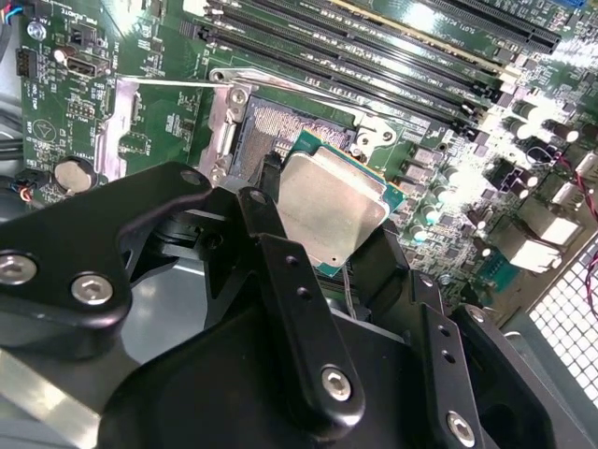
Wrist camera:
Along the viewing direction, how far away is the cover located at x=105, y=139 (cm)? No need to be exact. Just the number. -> 14
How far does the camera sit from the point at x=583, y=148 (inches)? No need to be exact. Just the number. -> 8
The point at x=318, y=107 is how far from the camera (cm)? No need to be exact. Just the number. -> 19
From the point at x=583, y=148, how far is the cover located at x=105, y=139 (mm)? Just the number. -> 235
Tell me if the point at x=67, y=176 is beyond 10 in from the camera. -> no
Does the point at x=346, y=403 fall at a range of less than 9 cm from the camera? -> yes
